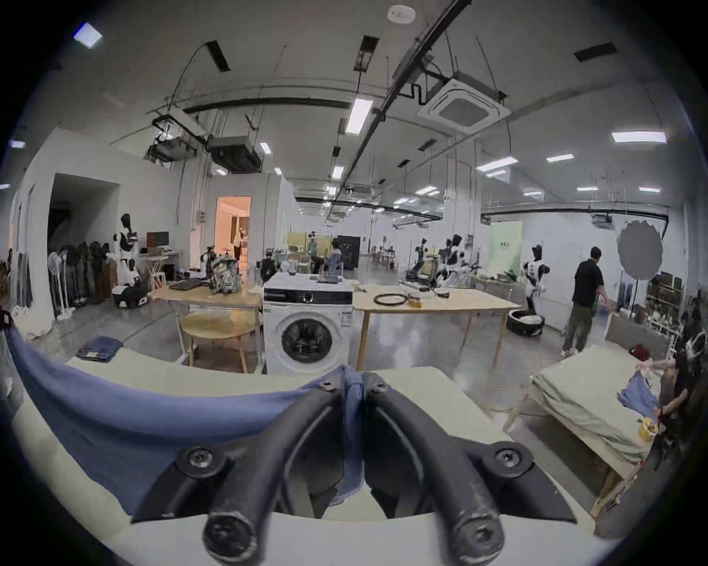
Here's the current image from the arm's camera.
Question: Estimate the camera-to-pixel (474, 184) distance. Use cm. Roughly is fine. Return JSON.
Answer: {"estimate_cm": 564}

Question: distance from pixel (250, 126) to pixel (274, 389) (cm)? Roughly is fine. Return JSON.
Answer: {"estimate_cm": 793}

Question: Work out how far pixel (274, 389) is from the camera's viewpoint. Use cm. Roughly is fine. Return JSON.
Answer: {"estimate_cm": 75}

